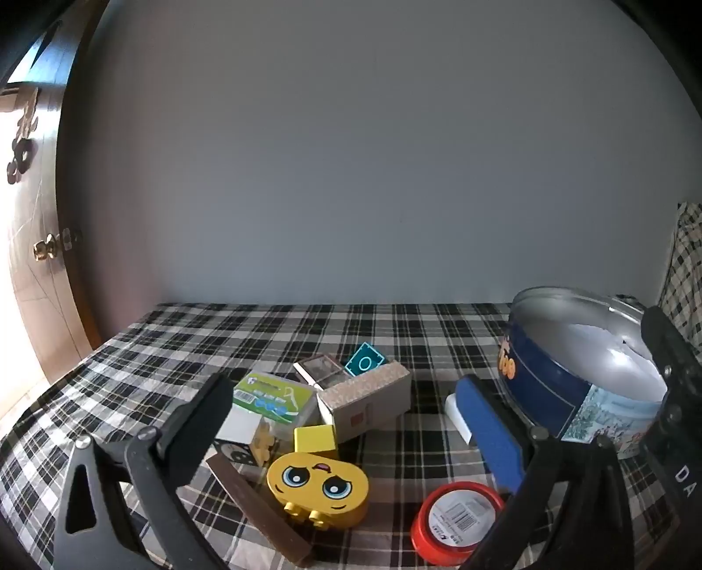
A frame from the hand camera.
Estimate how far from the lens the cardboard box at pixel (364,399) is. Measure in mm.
I'd estimate 187 mm.
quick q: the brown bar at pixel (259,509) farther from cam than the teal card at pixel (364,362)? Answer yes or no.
No.
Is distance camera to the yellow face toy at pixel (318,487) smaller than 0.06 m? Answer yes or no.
No.
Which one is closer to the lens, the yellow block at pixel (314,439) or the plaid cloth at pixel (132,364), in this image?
The yellow block is in front.
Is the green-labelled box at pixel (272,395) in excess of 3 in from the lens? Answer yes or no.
Yes.
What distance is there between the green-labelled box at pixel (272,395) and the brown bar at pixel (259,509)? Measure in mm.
It comes to 103 mm.
